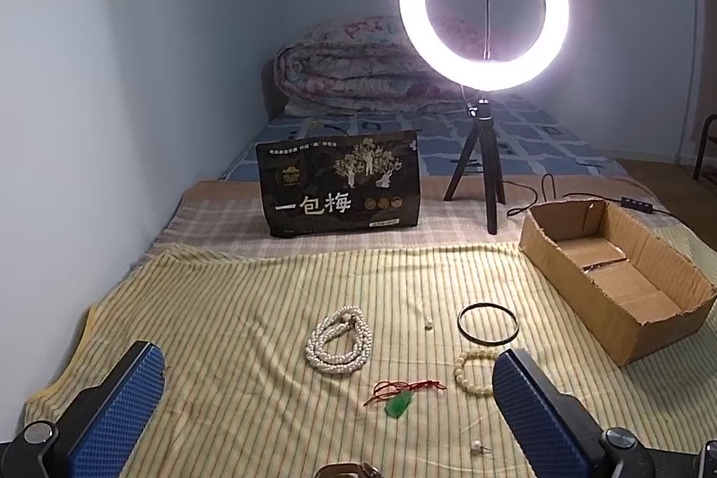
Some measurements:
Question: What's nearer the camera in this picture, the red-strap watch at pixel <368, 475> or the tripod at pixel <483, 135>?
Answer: red-strap watch

